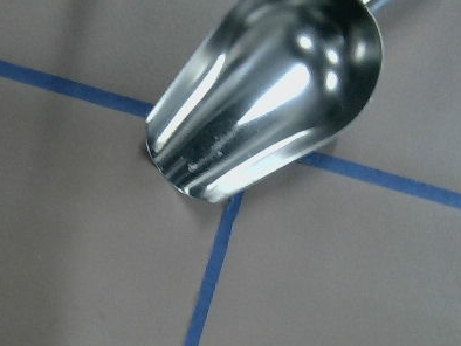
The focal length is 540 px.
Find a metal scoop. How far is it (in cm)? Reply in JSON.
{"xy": [269, 84], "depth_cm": 32.5}
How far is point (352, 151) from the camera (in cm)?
35.5
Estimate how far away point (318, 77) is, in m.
0.324
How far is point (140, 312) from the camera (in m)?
0.360
